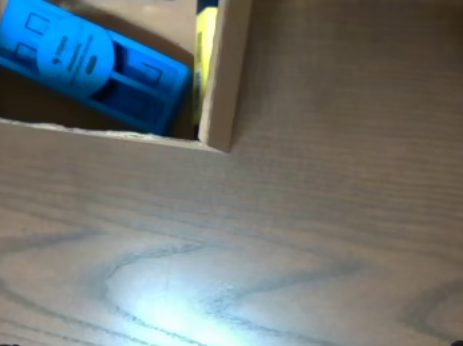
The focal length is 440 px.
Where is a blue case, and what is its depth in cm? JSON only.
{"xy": [129, 80], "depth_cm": 28.7}
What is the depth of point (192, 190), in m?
0.317
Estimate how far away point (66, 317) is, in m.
0.337
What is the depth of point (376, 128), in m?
0.299
